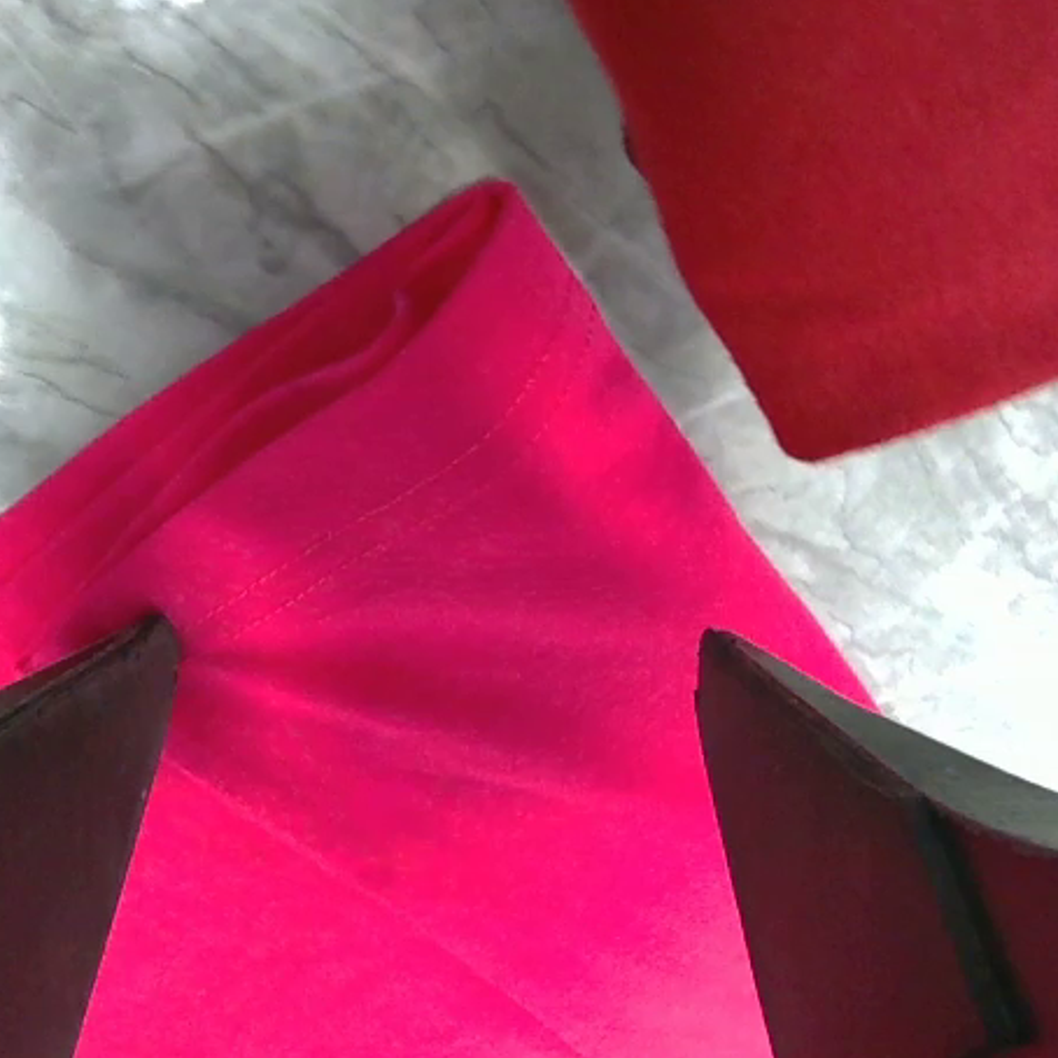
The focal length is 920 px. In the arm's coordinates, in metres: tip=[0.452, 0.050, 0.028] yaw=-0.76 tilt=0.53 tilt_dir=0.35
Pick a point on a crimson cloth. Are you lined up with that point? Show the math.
Crimson cloth: pixel (427, 532)
Where the gripper would land: (418, 614)
Offset right in the image ≈ 0.002 m
Offset up in the image ≈ 0.016 m
Image right, in the arm's axes = (cos(yaw), sin(yaw)) = (cos(-0.76), sin(-0.76)) = (0.725, -0.689)
Image up, in the arm's axes = (-sin(yaw), cos(yaw)) = (0.689, 0.725)
Move = offset right · image right + offset up · image up = 0.002 · (0.725, -0.689) + 0.016 · (0.689, 0.725) = (0.012, 0.010) m
Goal = tip + move = (0.452, 0.050) + (0.012, 0.010) = (0.464, 0.060) m
Length of the move = √(0.012² + 0.010²) = 0.016 m
Lined up (within 0.02 m)? 0.016 < 0.02, so yes
